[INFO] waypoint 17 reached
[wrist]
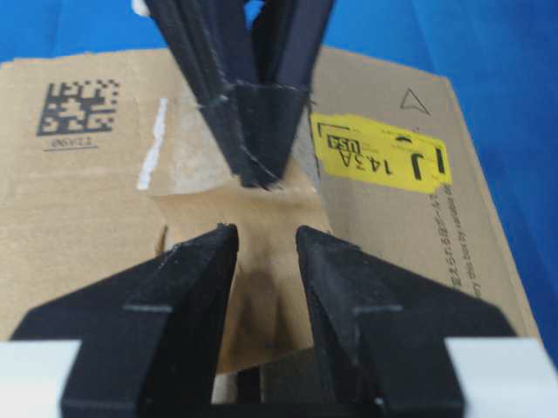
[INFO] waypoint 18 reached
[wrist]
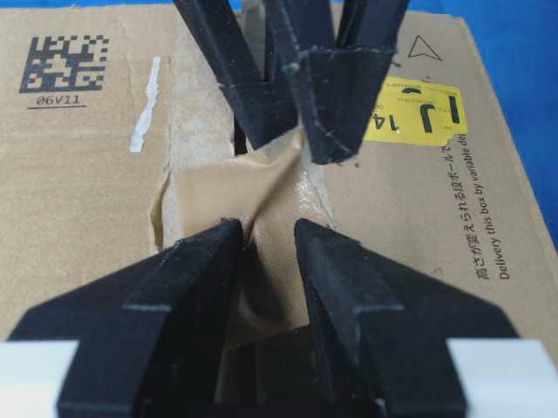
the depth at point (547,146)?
Looks like 34.9 cm.
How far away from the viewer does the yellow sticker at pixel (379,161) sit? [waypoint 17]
Roughly 22.1 cm from the viewpoint.
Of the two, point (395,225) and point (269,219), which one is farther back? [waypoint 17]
The more distant is point (395,225).
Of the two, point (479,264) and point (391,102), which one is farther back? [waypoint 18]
Point (391,102) is the farther one.
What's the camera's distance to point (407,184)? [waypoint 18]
19.1 cm, roughly.
